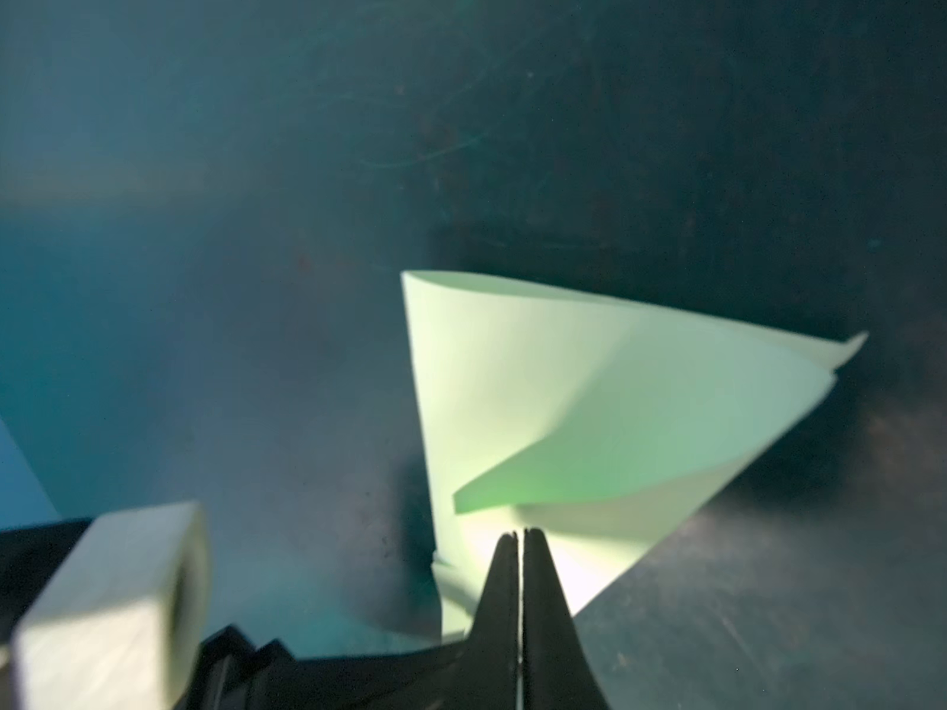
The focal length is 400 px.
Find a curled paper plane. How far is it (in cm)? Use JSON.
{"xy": [599, 407], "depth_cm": 9.4}
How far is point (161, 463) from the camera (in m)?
0.26
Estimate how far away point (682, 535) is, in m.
0.10
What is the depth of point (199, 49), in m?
0.13
